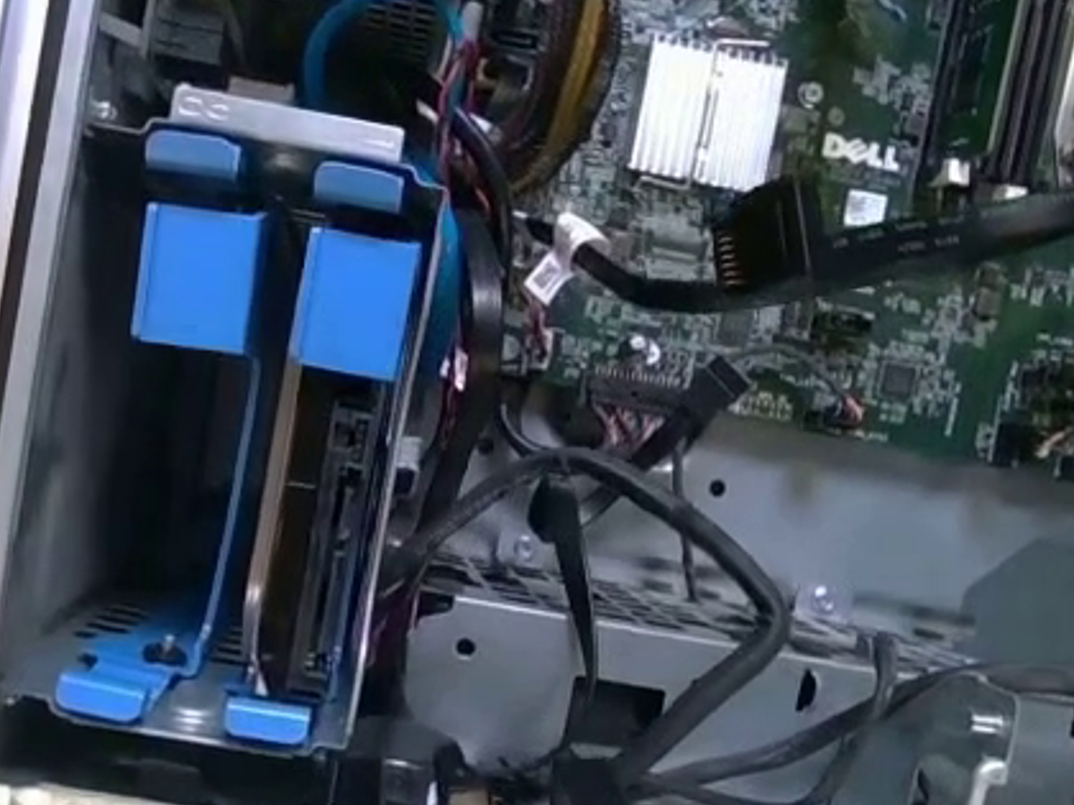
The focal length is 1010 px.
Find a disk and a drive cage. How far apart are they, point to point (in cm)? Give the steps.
Disk: pixel (305, 527), depth ≈ 19.9 cm
Drive cage: pixel (239, 111), depth ≈ 18.8 cm
Gap across the image ≈ 7.9 cm
Depth gap = 19.9 − 18.8 = 1.1 cm
Distance = √(gap across the image² + depth gap²) = √(7.9² + 1.1²) = 8.0 cm
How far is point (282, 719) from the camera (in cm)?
19.2
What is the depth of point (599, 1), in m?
0.25
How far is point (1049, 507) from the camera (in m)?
0.35
